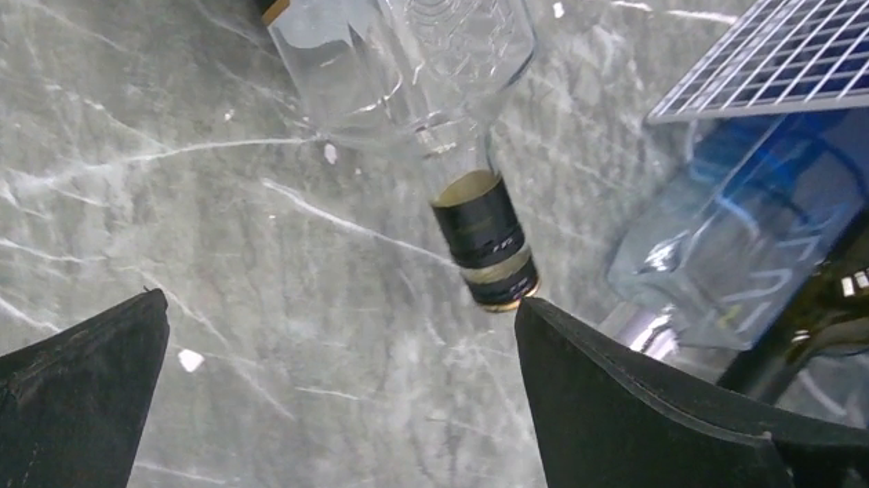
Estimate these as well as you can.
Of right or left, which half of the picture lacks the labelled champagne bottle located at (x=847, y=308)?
left
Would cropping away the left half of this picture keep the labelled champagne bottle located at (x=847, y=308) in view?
yes
